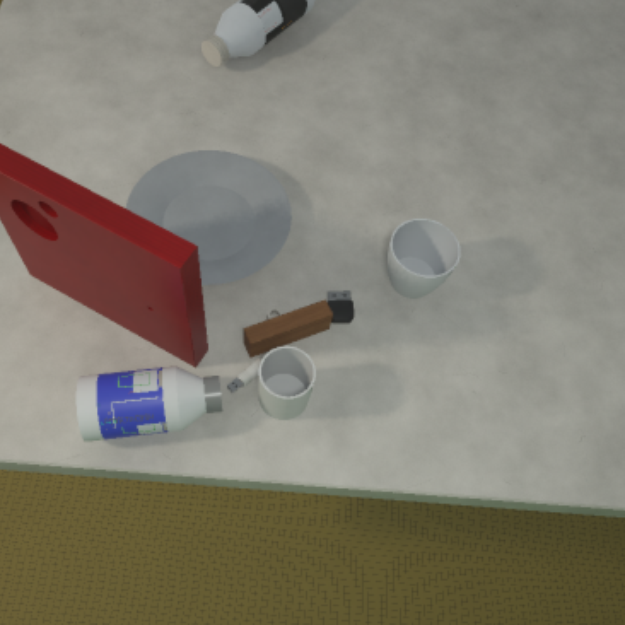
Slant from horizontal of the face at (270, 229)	21°
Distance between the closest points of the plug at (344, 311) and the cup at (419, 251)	4 centimetres
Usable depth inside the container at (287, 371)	5 centimetres
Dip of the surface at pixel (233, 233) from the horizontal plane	0°
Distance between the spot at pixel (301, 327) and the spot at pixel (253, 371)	6 centimetres
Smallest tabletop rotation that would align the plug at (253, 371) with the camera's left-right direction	45°
